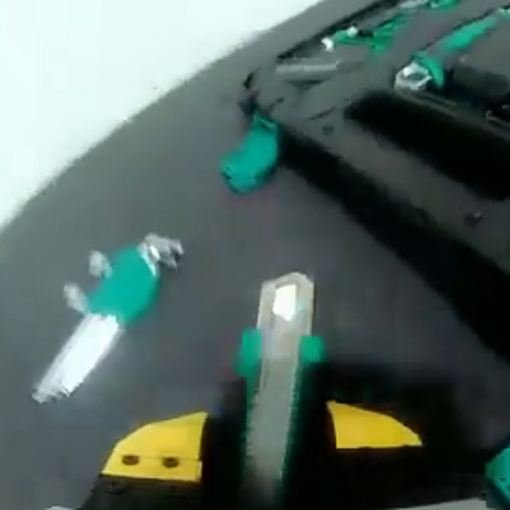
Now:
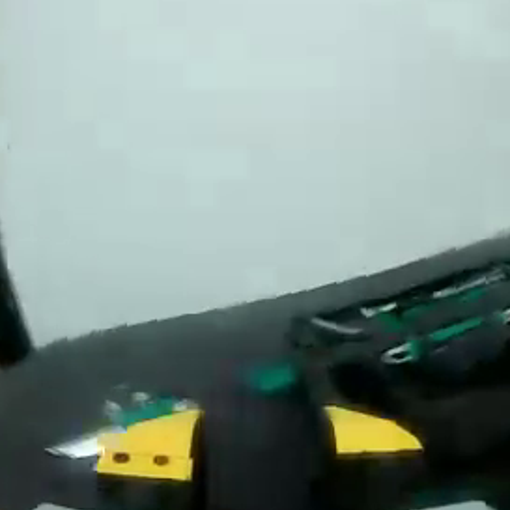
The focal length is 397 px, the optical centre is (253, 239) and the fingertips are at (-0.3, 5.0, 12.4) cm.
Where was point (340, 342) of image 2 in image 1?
[317, 84]
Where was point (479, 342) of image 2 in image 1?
out of view
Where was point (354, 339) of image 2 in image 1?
[333, 75]
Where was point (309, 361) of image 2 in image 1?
[290, 115]
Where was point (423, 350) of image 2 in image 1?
[443, 63]
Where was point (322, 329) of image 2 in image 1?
[291, 75]
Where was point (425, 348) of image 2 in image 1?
[444, 60]
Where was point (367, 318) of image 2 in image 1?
[331, 49]
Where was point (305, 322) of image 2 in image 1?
[267, 73]
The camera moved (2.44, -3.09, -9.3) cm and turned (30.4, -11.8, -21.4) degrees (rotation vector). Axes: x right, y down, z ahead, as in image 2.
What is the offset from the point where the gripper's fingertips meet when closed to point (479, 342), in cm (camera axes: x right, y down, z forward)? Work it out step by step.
Same point in image 1: out of view, so can't triangulate
Depth by eye ≈ 24.1 cm
Right of the camera ≈ 16.0 cm
Down from the camera ≈ 7.3 cm
Offset = (right, down, depth) − fingertips = (16.0, 7.3, 24.1) − (-0.3, 5.0, 12.4) = (16.3, 2.3, 11.7) cm
Would the fingertips close on that exact spot? no
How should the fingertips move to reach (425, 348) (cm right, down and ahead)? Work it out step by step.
Same point in image 1: (444, 60)
Lens distortion: too large to triangulate
Depth by eye ≈ 26.1 cm
Right of the camera ≈ 12.4 cm
Down from the camera ≈ 7.9 cm
Offset = (right, down, depth) − fingertips = (12.4, 7.9, 26.1) − (-0.3, 5.0, 12.4) = (12.7, 2.9, 13.7) cm
Would the fingertips close on that exact spot? no
